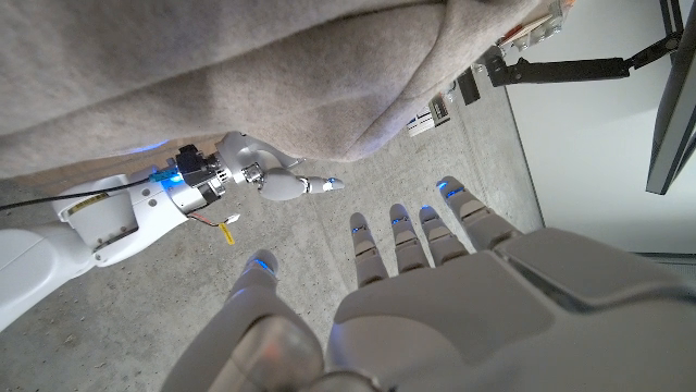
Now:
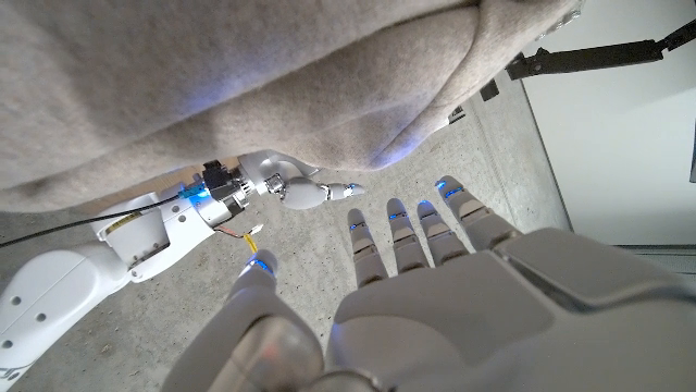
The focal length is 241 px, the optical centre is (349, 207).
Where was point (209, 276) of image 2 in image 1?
[185, 266]
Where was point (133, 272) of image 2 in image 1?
[97, 256]
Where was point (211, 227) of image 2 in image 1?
[184, 213]
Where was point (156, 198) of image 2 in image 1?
[125, 180]
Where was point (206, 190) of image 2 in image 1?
[178, 174]
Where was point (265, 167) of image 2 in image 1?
[244, 155]
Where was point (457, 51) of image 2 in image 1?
[422, 45]
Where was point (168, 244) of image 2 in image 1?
[136, 228]
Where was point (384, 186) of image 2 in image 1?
[369, 184]
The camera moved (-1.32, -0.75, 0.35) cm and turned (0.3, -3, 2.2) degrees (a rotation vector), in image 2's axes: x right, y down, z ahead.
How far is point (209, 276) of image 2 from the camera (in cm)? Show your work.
In image 1: (185, 266)
Lens distortion: small
With the camera's turn undone = (185, 266) rotated by (-0.3, 3, -2.2) degrees = (205, 271)
Shift in y = 271 - 276 = -5 px, too small to triangulate
Depth ≈ 68.7 cm
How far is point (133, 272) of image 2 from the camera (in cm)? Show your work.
In image 1: (97, 256)
Lens distortion: small
With the camera's turn undone = (97, 256) rotated by (-0.3, 3, -2.2) degrees = (124, 264)
Shift in x = 124 - 133 = -9 px, too small to triangulate
Depth ≈ 26.7 cm
